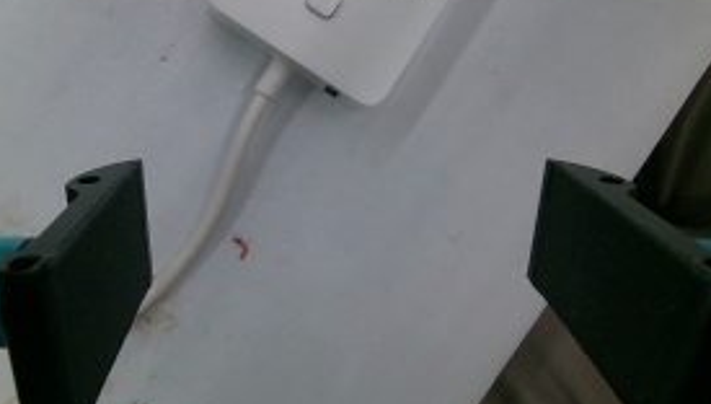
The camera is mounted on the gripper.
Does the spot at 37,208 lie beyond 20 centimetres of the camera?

Yes

